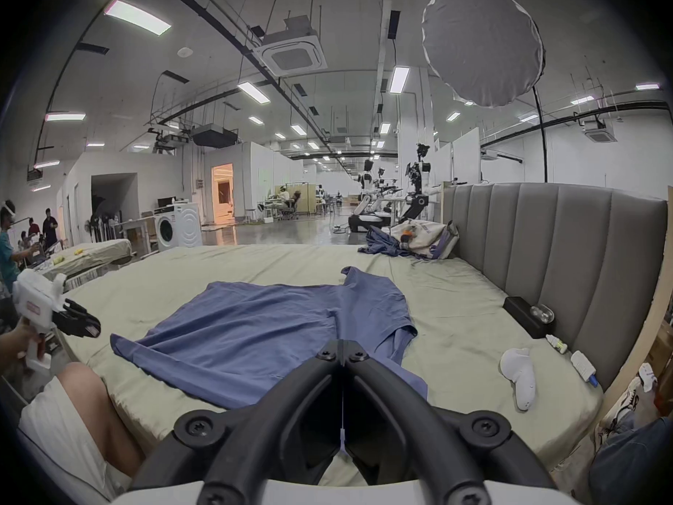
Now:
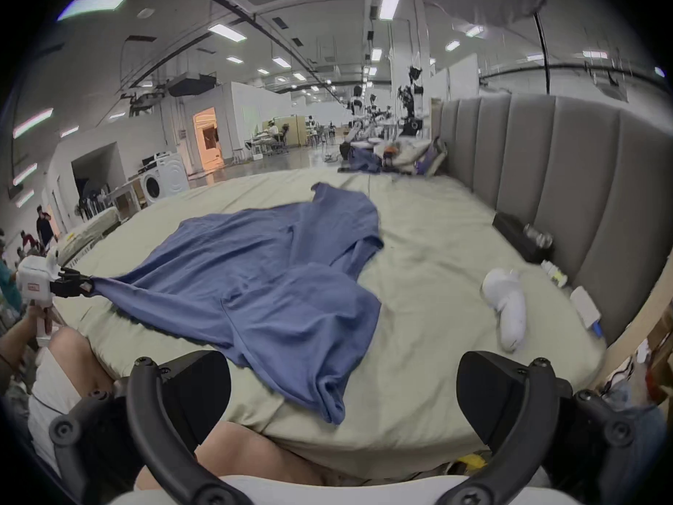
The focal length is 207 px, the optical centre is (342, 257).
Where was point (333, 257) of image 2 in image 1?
[376, 344]
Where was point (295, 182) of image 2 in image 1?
[319, 259]
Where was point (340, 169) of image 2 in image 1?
[360, 250]
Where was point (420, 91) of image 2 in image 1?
[427, 168]
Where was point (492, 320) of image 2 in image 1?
[509, 389]
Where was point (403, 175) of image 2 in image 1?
[420, 258]
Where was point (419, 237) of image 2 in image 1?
[445, 324]
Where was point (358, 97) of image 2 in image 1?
[368, 172]
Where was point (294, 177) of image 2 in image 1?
[317, 253]
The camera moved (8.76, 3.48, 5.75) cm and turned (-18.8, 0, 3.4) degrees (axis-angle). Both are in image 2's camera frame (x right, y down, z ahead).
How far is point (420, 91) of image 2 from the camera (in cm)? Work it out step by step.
Match in image 1: (427, 168)
Lens distortion: too large to triangulate
Depth ≈ 175.4 cm
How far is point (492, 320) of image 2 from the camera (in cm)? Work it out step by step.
Match in image 1: (509, 389)
Lens distortion: too large to triangulate
Depth ≈ 21.7 cm
